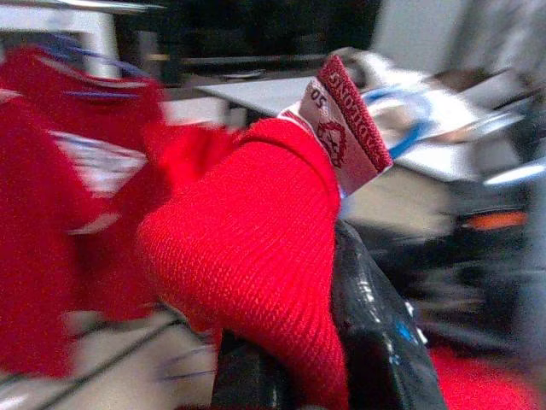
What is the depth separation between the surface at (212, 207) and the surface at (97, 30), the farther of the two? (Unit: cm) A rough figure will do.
approximately 97 centimeters
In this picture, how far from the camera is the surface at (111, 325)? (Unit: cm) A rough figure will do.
approximately 92 centimeters
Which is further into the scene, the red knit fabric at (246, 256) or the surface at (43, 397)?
the surface at (43, 397)
